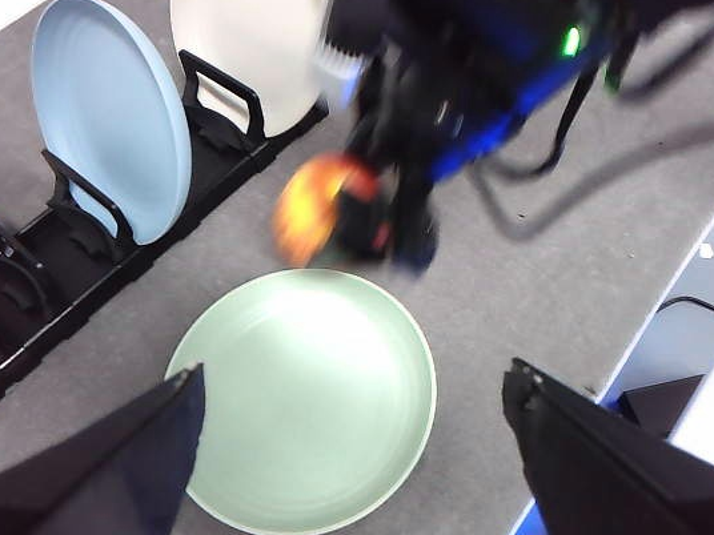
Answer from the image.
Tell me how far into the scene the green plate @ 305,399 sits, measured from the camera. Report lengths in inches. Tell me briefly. In this image, the depth of the green plate @ 305,399 is roughly 18.2 inches.
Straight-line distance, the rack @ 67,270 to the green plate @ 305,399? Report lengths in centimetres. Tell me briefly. distance from the rack @ 67,270 to the green plate @ 305,399 is roughly 24.8 centimetres
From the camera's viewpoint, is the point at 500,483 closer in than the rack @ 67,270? yes
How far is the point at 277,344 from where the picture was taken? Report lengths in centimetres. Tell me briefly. The depth of the point at 277,344 is 48.8 centimetres.
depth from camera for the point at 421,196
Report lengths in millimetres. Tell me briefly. The point at 421,196 is at a depth of 353 millimetres.
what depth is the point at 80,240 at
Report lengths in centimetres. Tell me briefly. Along the camera's viewing axis, the point at 80,240 is 53.9 centimetres out.
